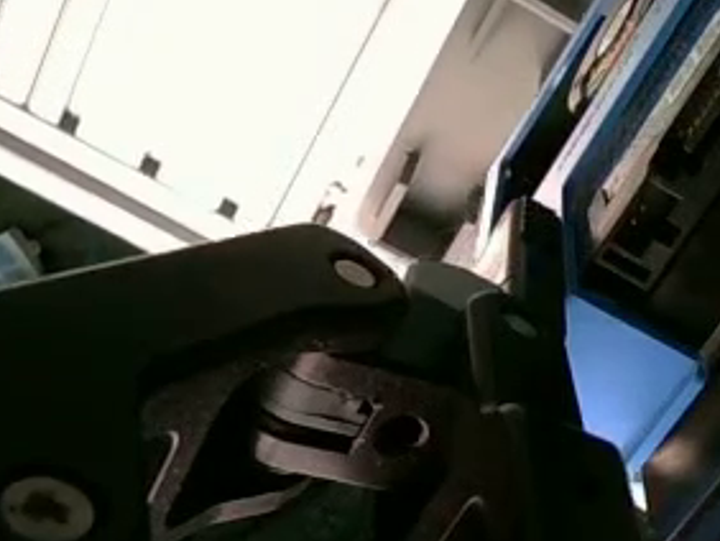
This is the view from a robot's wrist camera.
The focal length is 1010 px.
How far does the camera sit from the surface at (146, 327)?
3.7 in.
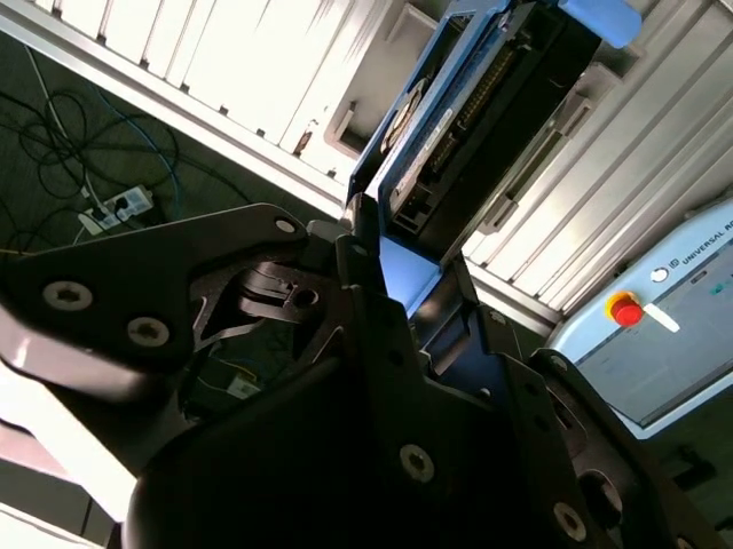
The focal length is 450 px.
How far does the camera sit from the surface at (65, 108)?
48.6 in.
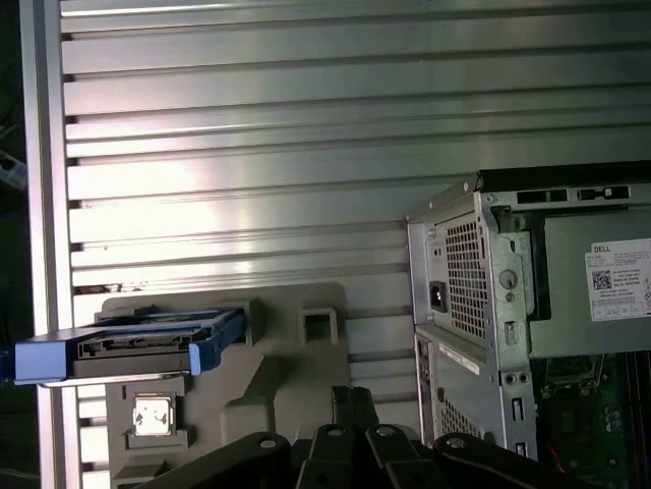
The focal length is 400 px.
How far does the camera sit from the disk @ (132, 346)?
8.5 in.
